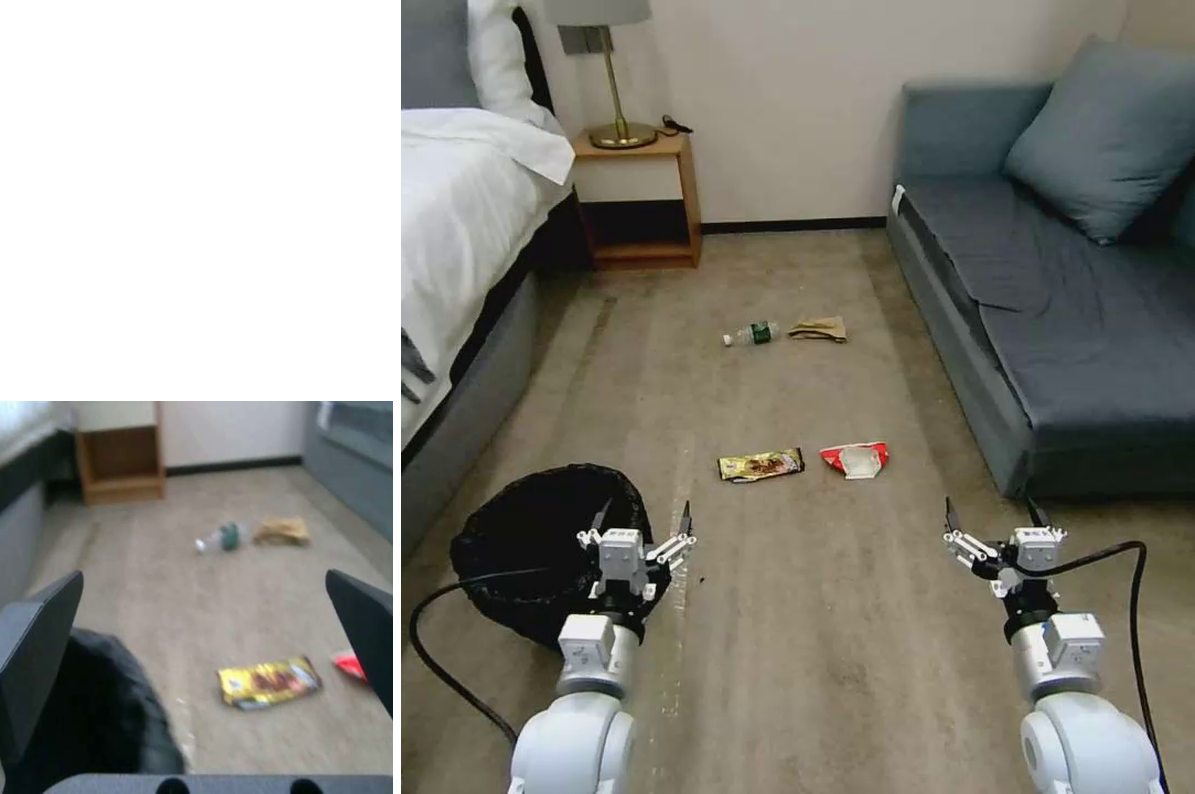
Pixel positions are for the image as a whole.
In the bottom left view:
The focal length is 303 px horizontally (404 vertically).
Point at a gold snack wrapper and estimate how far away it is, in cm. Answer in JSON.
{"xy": [268, 681], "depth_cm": 61.3}
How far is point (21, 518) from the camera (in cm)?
100.8
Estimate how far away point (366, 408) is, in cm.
107.5
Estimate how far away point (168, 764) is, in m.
0.213
